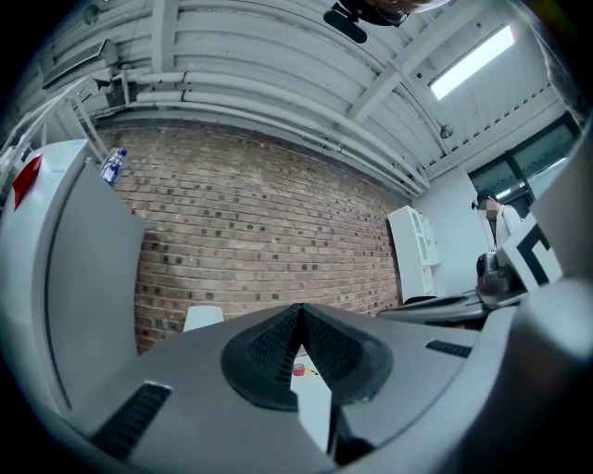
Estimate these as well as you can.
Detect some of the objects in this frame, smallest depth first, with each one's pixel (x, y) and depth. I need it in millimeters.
1. white chair: [197, 317]; 444 mm
2. white shelf unit: [414, 237]; 1153 mm

